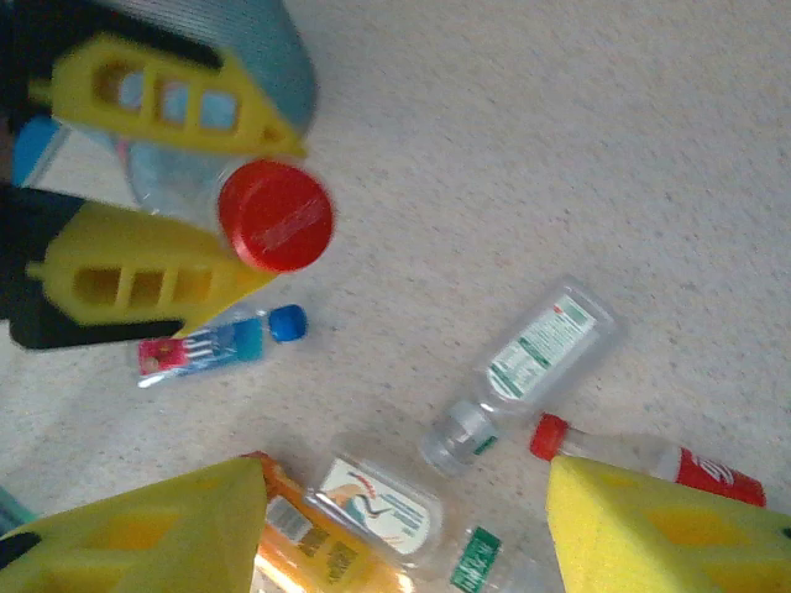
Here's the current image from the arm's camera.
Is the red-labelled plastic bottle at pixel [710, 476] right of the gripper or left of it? Right.
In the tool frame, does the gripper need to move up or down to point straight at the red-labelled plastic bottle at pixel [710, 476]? Down.
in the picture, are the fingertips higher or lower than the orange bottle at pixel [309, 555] Higher.
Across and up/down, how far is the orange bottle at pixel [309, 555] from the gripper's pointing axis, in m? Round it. 0.06 m left; 0.22 m down.
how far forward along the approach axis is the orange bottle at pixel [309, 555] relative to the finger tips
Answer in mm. About 144 mm.
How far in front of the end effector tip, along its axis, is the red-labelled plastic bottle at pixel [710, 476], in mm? About 134 mm.
